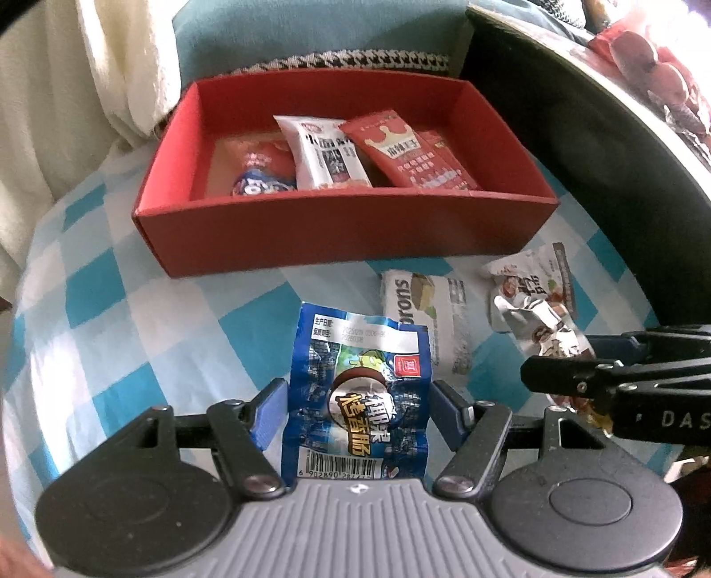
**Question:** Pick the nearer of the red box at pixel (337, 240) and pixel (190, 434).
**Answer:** The nearer one is pixel (190, 434).

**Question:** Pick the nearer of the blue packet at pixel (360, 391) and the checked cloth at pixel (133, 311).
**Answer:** The nearer one is the blue packet.

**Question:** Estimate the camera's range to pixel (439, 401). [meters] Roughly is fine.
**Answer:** 0.13 meters from the camera.

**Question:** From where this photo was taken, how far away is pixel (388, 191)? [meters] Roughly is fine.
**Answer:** Pixel (388, 191) sits about 0.18 meters away.

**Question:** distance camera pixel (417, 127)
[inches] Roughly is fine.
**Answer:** It's about 13 inches away.

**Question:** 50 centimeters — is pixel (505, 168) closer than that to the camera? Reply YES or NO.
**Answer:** YES

